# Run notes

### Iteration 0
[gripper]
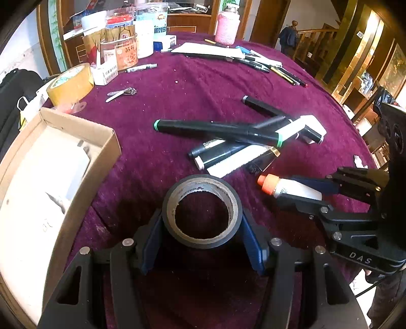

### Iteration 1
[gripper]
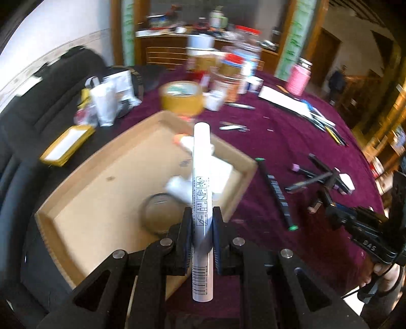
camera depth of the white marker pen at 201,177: 0.11 metres
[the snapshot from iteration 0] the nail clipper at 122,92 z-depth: 0.21 metres
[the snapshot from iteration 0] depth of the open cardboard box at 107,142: 0.12 metres
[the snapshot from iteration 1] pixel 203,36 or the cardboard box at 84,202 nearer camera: The cardboard box at 84,202
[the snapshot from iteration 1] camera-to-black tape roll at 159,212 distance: 0.20 metres
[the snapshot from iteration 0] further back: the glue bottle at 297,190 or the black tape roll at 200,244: The glue bottle
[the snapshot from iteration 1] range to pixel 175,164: 0.26 metres
